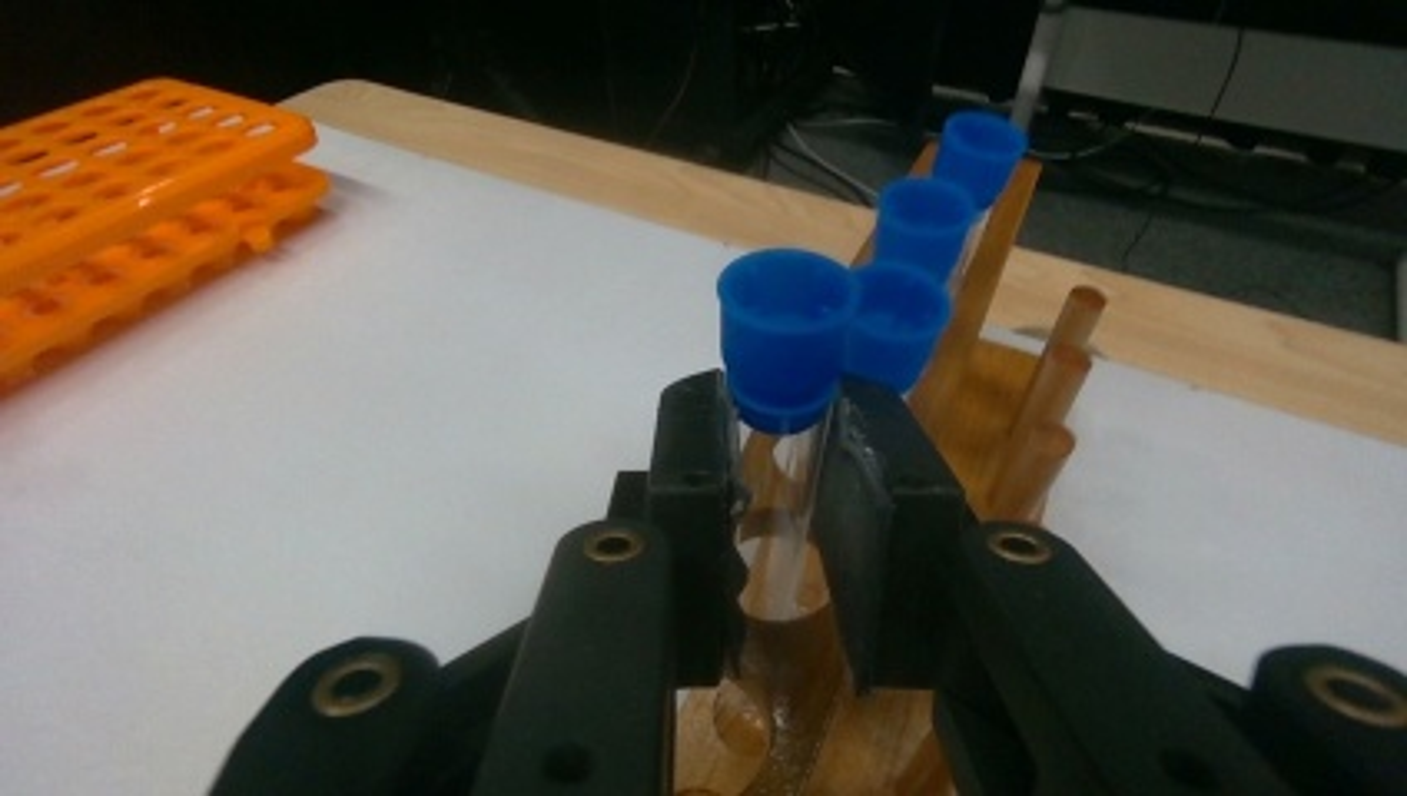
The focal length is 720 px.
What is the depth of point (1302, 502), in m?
0.229
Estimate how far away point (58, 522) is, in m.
0.232
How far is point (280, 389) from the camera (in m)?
0.276
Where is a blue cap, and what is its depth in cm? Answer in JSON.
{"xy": [788, 296], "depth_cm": 7.5}
